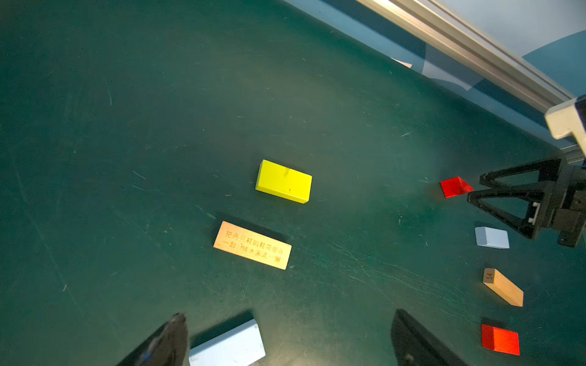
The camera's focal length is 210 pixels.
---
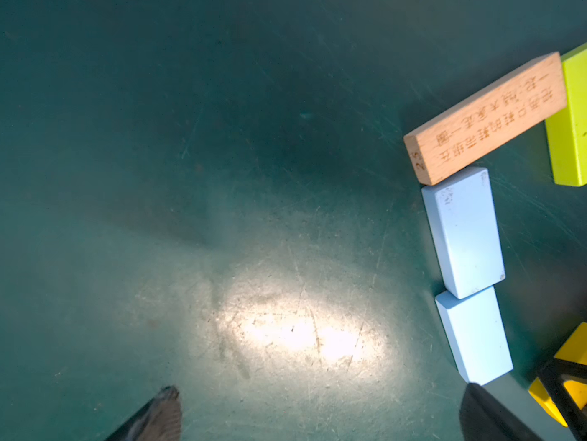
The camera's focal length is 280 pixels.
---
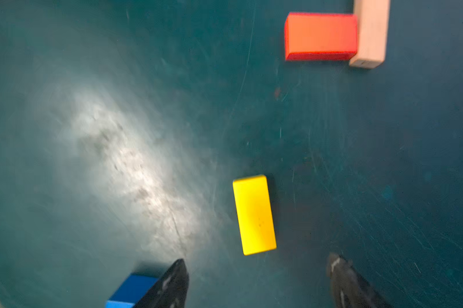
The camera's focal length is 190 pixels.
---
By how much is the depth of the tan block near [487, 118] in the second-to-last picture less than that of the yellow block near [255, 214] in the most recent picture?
1.5in.
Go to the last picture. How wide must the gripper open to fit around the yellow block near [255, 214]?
1.2in.
